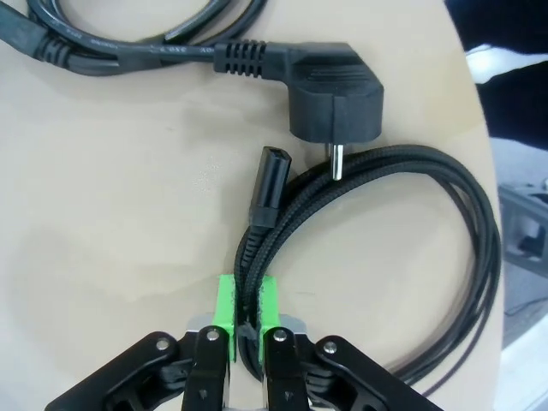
How far is pixel (50, 98) from where the picture was taken?
Depth: 11.8cm.
camera-to-pixel (342, 325) minus camera-to-pixel (61, 99)?
Depth difference is 4.8cm.
Calculate the distance from pixel (445, 190) to pixel (61, 99).
Approximately 20.3cm.
What is the true 3D distance from pixel (342, 311) to pixel (342, 325)?
Approximately 1.0cm.
How far do you reckon pixel (484, 179) is from pixel (50, 98)?
Looks like 23.7cm.
What's the distance from my viewpoint to pixel (445, 190)?
It's roughly 15.0cm from the lens.
